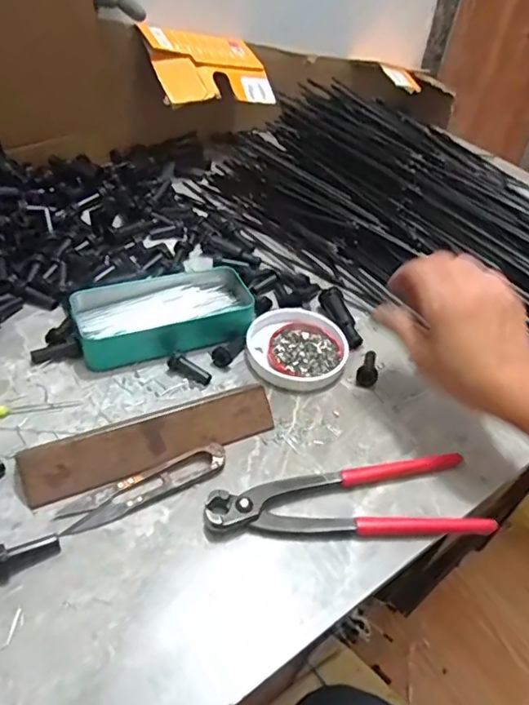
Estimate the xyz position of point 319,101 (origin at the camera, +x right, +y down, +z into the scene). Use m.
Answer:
(0.073, -0.331, 0.725)

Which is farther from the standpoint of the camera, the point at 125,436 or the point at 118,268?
the point at 118,268

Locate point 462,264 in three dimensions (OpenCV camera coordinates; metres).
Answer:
(0.147, -0.065, 0.407)

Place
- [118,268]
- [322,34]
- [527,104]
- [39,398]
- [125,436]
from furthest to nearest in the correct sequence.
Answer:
[527,104] > [322,34] > [118,268] > [39,398] > [125,436]

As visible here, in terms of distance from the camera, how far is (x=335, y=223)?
0.623 meters

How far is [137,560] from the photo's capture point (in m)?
0.345

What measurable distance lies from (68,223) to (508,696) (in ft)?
3.763

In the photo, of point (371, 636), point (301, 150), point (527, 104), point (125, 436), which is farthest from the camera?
point (527, 104)

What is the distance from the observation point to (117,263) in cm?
55.2

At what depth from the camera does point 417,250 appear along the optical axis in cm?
57.9

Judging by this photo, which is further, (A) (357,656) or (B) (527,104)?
(B) (527,104)

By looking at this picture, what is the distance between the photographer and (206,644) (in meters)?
0.318

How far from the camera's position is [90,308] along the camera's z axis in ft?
1.558

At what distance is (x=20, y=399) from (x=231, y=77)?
1.621ft

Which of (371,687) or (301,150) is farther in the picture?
(371,687)

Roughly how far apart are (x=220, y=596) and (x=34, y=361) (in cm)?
24.9

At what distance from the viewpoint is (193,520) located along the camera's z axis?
1.214 feet

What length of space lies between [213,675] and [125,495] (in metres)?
0.126

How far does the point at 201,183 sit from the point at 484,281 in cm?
42.0

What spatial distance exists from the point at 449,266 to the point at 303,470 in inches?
7.29

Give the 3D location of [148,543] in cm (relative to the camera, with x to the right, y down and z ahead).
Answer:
(-7.5, 12.3, 35.3)

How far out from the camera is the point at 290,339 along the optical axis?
0.494 metres

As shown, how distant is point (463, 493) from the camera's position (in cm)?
41.3
